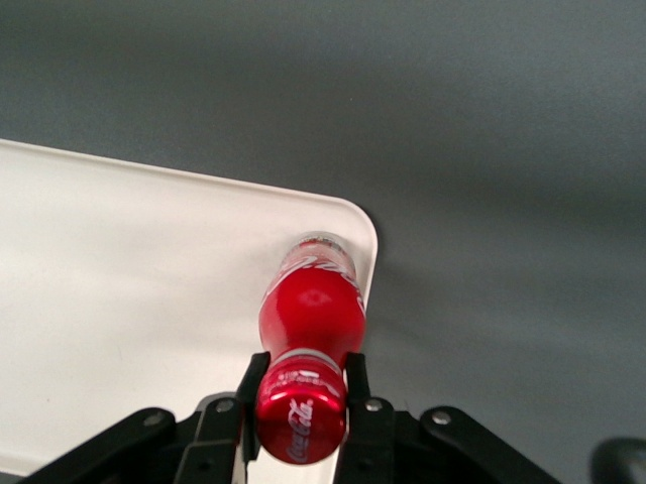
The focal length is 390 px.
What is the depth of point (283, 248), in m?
0.292
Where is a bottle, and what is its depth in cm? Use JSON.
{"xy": [313, 313], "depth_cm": 15.2}
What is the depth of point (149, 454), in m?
0.097
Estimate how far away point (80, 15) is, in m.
0.279
